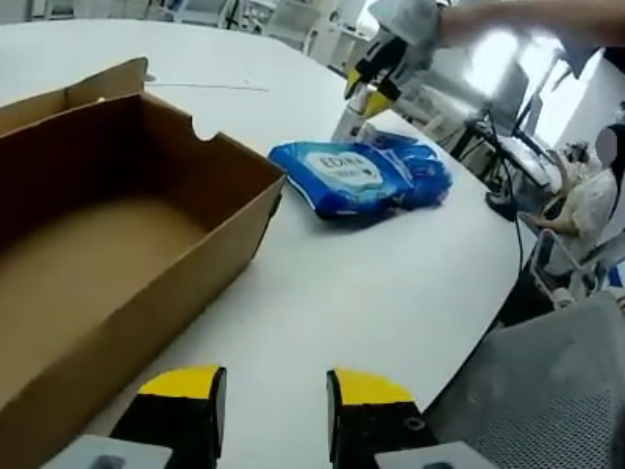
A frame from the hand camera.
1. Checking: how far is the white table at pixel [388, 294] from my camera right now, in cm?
Approximately 31 centimeters.
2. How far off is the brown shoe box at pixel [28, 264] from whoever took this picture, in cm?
Its depth is about 17 centimeters.
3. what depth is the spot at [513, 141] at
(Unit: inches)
Looks like 38 inches.
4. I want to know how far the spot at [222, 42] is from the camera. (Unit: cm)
That's 81 centimeters.
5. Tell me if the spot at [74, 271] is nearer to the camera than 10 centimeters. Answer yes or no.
No
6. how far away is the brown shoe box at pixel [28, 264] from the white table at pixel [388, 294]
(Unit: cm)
About 31 centimeters apart.
